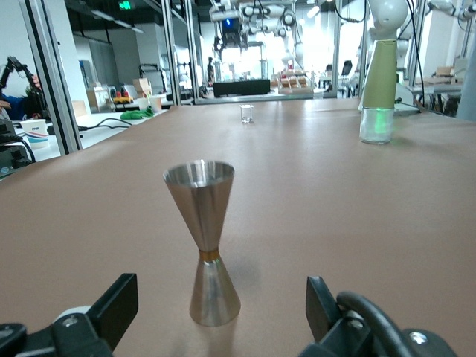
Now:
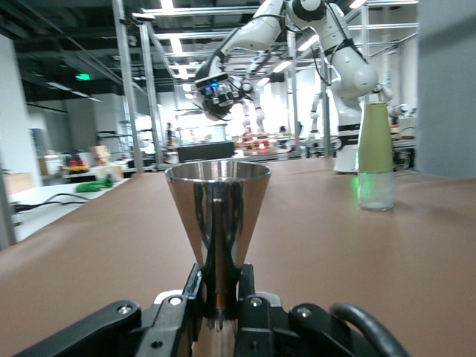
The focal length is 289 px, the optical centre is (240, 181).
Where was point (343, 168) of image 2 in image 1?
hidden
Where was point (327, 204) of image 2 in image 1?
[333, 137]
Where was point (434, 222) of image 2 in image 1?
[416, 154]
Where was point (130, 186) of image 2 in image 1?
[167, 116]
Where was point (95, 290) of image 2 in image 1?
[136, 179]
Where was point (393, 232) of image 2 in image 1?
[374, 158]
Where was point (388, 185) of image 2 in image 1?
[387, 121]
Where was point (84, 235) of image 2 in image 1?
[129, 148]
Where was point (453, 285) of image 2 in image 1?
[391, 191]
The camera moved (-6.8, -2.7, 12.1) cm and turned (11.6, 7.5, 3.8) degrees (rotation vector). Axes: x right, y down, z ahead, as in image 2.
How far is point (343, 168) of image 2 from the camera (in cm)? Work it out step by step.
In image 1: hidden, so can't triangulate
Depth ≈ 112.9 cm
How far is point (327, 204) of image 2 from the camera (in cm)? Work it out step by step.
In image 1: (333, 137)
Lens distortion: small
With the camera's turn undone = (333, 137) rotated by (-11.6, -7.5, -3.8) degrees = (291, 192)
Shift in x = 291 - 327 = -36 px
Pixels from centre = 291 - 240 = 51 px
Depth = (focal length * move right - pixels from centre * move ahead) / shift = (289 * (-6.8) - 51 * 12.1) / (-36) = (-1965.2 - 617.1) / (-36) = -2582.3 / (-36) = 71.7 cm
